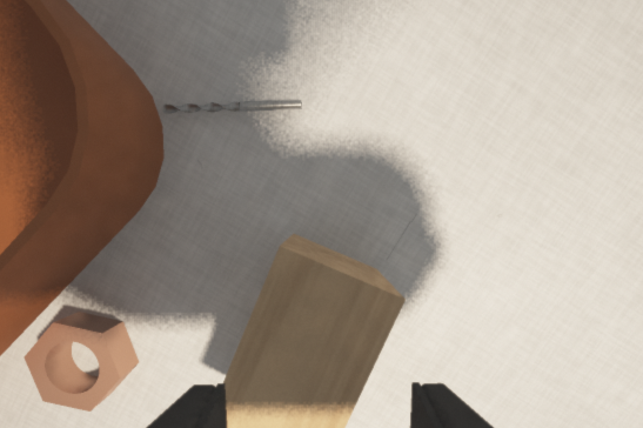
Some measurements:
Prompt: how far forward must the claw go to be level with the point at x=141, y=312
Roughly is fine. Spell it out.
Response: Four inches

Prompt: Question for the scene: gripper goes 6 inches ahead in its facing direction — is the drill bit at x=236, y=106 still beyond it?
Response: No

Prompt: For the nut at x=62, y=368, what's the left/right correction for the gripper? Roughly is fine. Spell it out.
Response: Left by five inches

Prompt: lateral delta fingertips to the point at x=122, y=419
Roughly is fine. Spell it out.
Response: Left by four inches

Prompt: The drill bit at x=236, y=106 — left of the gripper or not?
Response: Yes

